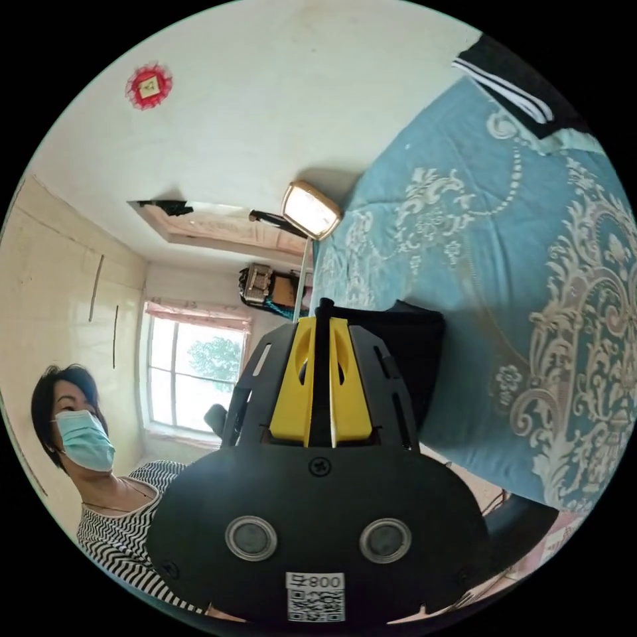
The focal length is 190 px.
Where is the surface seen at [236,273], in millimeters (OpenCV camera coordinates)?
(-1648, -976, 3318)

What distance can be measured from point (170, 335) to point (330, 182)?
4219mm

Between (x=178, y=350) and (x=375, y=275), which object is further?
(x=178, y=350)

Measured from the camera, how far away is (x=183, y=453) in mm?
2929

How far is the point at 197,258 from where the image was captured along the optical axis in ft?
8.919

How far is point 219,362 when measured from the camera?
3.645m

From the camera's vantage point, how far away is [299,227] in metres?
1.385

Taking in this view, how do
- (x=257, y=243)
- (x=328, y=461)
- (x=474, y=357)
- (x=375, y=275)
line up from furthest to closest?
(x=257, y=243) > (x=375, y=275) > (x=474, y=357) > (x=328, y=461)

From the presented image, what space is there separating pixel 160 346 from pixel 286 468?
4775 millimetres

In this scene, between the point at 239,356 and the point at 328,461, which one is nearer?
the point at 328,461

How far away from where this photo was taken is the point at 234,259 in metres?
2.678

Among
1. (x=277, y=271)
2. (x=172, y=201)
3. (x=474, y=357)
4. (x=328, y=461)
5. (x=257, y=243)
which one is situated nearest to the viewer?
(x=328, y=461)

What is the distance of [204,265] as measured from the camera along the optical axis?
3006mm

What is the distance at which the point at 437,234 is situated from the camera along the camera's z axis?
0.400m

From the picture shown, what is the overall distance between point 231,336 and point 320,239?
10.123 ft

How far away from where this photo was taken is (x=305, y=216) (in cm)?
123.9

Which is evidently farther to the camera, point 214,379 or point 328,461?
point 214,379

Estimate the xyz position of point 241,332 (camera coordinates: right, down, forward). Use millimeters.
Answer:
(-1613, 181, 3565)

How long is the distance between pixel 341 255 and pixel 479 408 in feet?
3.180

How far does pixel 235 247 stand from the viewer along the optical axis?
236.1cm

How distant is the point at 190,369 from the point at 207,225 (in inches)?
122.31

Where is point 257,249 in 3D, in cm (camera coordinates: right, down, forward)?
(-91.5, -106.0, 245.5)

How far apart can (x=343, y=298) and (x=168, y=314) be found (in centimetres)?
393.0
